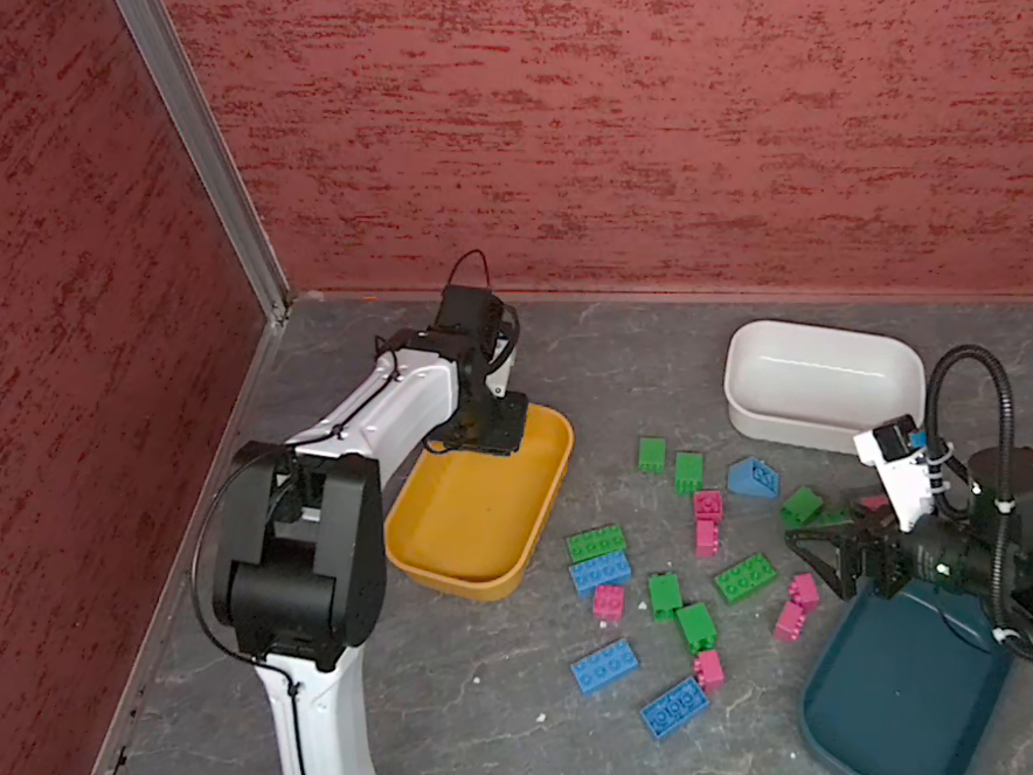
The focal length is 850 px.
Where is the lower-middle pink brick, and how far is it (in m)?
(708, 524), 0.976 m
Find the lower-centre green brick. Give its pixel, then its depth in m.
(699, 635), 0.888 m
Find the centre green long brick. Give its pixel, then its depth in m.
(751, 572), 0.946 m
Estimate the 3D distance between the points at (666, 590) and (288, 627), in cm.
45.8
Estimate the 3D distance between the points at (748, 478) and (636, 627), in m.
0.220
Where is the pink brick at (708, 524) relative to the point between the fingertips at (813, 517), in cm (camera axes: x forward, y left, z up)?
16.7, 8.8, -3.5
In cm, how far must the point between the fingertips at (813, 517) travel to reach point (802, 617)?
15.6
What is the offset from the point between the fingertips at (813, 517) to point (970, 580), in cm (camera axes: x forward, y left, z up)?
-12.7, -10.1, -3.0
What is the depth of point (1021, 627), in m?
0.606
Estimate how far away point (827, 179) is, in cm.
112.0
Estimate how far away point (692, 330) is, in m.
1.221
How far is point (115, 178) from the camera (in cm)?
90.7
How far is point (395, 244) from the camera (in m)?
1.215
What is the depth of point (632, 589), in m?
0.949
